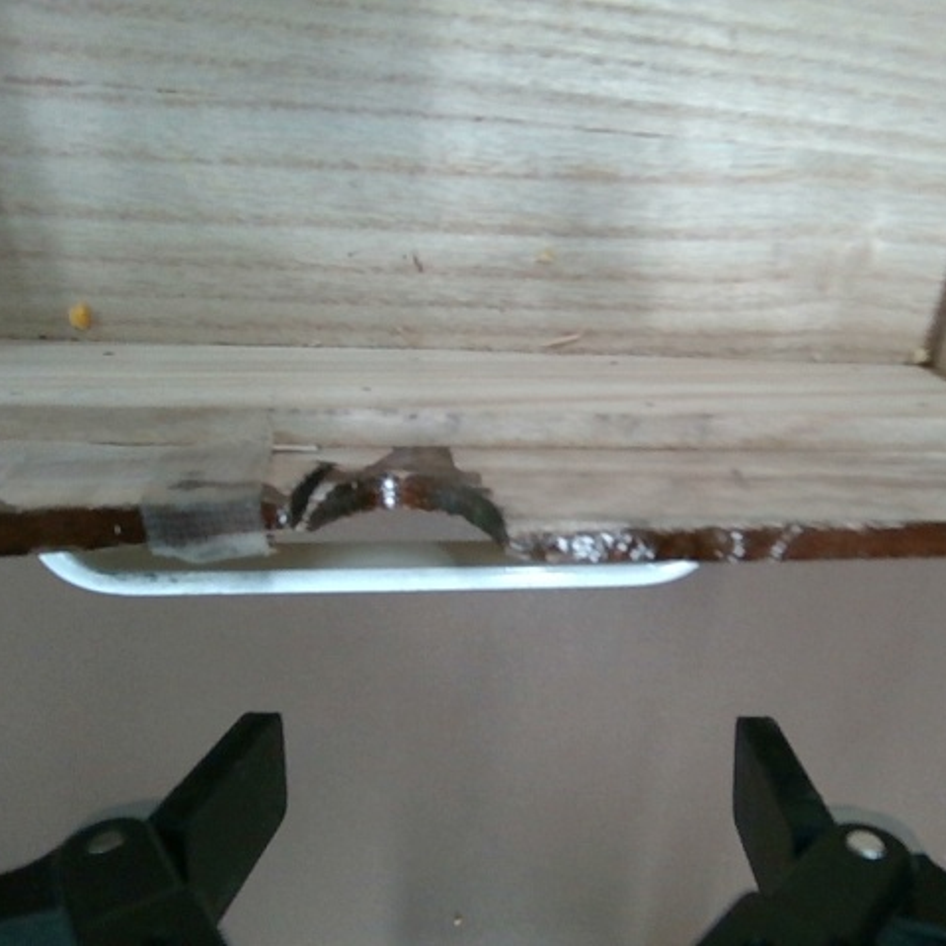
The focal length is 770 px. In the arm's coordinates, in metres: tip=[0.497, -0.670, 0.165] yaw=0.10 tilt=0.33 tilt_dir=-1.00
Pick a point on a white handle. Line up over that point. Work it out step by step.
White handle: at (401, 565)
Where the gripper would land: (462, 477)
Offset right in the picture ~ -0.021 m
Offset up in the picture ~ 0.025 m (as if seen from straight overhead; perspective puts the point's pixel below the landing spot)
Picture right, in the arm's axes = (cos(yaw), sin(yaw)) = (cos(0.10), sin(0.10)) = (0.995, 0.100)
Picture up, in the arm's axes = (-sin(yaw), cos(yaw)) = (-0.100, 0.995)
Move = offset right * picture right + offset up * picture up = -0.021 * (0.995, 0.100) + 0.025 * (-0.100, 0.995) = (-0.023, 0.023) m
New position = tip + move = (0.497, -0.670) + (-0.023, 0.023) = (0.474, -0.647) m
Length of the move = sqrt((-0.023)**2 + 0.023**2) = 0.033 m
Already lined up (within 0.02 m)? 0.033 >= 0.02, so no
